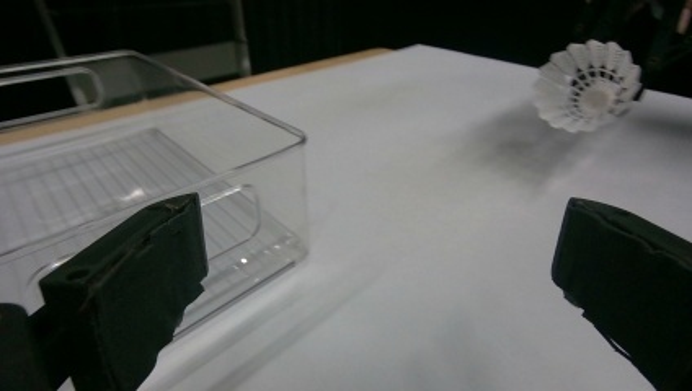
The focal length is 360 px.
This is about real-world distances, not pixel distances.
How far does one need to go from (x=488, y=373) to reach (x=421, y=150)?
0.699 ft

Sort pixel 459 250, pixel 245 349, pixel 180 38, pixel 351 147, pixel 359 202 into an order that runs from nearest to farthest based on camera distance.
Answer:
1. pixel 245 349
2. pixel 459 250
3. pixel 359 202
4. pixel 351 147
5. pixel 180 38

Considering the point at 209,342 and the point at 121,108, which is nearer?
the point at 209,342

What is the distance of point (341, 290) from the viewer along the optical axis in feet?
0.639

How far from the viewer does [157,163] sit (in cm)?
30.2

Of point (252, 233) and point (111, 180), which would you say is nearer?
point (252, 233)

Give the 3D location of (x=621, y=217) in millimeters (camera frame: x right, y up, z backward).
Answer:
(58, -5, -74)

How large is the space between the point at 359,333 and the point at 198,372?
0.246ft

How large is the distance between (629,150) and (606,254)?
35.7cm

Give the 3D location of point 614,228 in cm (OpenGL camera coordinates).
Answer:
(5.4, -0.7, -7.1)

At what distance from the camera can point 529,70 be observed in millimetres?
562

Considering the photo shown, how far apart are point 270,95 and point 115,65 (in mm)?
175

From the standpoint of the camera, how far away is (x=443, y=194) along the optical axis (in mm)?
273

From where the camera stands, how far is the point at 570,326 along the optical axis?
0.180m

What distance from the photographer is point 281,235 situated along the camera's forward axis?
0.610ft

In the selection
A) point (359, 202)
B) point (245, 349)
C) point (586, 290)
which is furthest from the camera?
point (359, 202)

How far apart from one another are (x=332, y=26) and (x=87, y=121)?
201.0 centimetres

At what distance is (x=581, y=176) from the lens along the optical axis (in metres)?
0.301

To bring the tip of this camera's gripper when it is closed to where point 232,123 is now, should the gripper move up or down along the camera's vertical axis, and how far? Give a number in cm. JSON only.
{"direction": "up", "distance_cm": 5.4}

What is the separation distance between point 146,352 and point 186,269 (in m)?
0.019

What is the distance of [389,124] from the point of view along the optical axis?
14.97 inches

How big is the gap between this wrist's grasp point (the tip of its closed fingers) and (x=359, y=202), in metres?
0.149

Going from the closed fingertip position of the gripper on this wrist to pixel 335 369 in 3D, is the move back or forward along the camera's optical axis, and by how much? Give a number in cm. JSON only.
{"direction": "forward", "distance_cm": 4.5}

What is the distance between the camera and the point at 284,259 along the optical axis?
19.8 cm

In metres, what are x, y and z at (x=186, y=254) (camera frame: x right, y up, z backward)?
(-0.036, -0.013, -0.079)

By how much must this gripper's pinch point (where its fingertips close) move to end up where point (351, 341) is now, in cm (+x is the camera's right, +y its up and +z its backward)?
(-0.7, -6.3, -5.6)

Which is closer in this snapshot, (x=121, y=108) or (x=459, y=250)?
(x=459, y=250)
